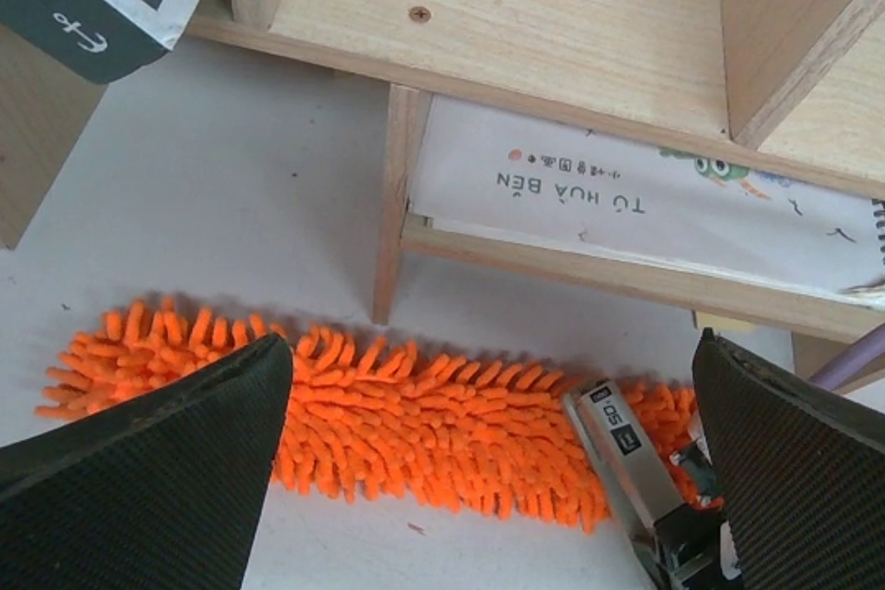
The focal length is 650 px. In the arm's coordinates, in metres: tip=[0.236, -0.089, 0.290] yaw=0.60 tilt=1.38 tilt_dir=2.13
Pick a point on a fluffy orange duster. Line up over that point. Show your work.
Fluffy orange duster: at (459, 431)
Where the gripper would land: (399, 516)
Error right in the picture ~ 0.031 m
Error up in the picture ~ 0.047 m
Picture right, in the arm's axes = (cos(yaw), sin(yaw)) = (cos(0.60), sin(0.60)) = (0.825, 0.565)
Picture up, in the arm's axes = (-sin(yaw), cos(yaw)) = (-0.565, 0.825)
Move = error right * picture right + error up * picture up = 0.031 * (0.825, 0.565) + 0.047 * (-0.565, 0.825) = (-0.001, 0.056) m
New position = tip + move = (0.236, -0.089) + (-0.001, 0.056) = (0.235, -0.033) m
Length of the move = sqrt((-0.001)**2 + 0.056**2) = 0.056 m
Lined up already (within 0.02 m)? 0.056 >= 0.02, so no
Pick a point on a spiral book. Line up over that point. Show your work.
Spiral book: at (507, 176)
Where the gripper would land: (399, 516)
Error right in the picture ~ 0.038 m
Error up in the picture ~ 0.160 m
Picture right, in the arm's axes = (cos(yaw), sin(yaw)) = (cos(0.60), sin(0.60)) = (0.825, 0.565)
Picture up, in the arm's axes = (-sin(yaw), cos(yaw)) = (-0.565, 0.825)
Move = error right * picture right + error up * picture up = 0.038 * (0.825, 0.565) + 0.160 * (-0.565, 0.825) = (-0.059, 0.153) m
New position = tip + move = (0.236, -0.089) + (-0.059, 0.153) = (0.177, 0.064) m
Length of the move = sqrt((-0.059)**2 + 0.153**2) = 0.164 m
Lined up already (within 0.02 m)? 0.164 >= 0.02, so no
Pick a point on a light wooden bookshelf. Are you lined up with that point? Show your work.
Light wooden bookshelf: at (599, 4)
Where the gripper would land: (399, 516)
Error right in the picture ~ 0.051 m
Error up in the picture ~ 0.168 m
Picture right, in the arm's axes = (cos(yaw), sin(yaw)) = (cos(0.60), sin(0.60)) = (0.825, 0.565)
Picture up, in the arm's axes = (-sin(yaw), cos(yaw)) = (-0.565, 0.825)
Move = error right * picture right + error up * picture up = 0.051 * (0.825, 0.565) + 0.168 * (-0.565, 0.825) = (-0.053, 0.167) m
New position = tip + move = (0.236, -0.089) + (-0.053, 0.167) = (0.183, 0.078) m
Length of the move = sqrt((-0.053)**2 + 0.167**2) = 0.175 m
Lined up (within 0.02 m)? 0.175 >= 0.02, so no
